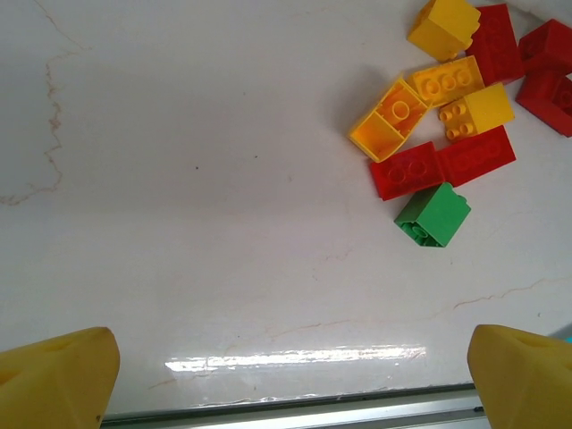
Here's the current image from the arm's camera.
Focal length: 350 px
When a scanner sweeps this picture from top to bottom, does it reach the green lego @ (435, 212) later than the large red lego @ (493, 48)? Format: JSON
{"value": "yes"}
A curtain is raised over the photo from its bottom edge. Which of the green lego @ (435, 212) or the yellow lego @ (380, 133) gets covered first? Format: JSON
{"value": "the green lego"}
For someone facing the lens head-on, which arm, right or left, could reach the green lego @ (435, 212) without crossing their body? Format: JSON
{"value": "left"}
If someone accidentally deleted half the image and the large red lego @ (493, 48) survived, which half went, right or left? Format: JSON
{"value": "left"}
Which vertical edge of the frame is the closest one to the yellow lego @ (380, 133), left or right? Format: JSON
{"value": "right"}
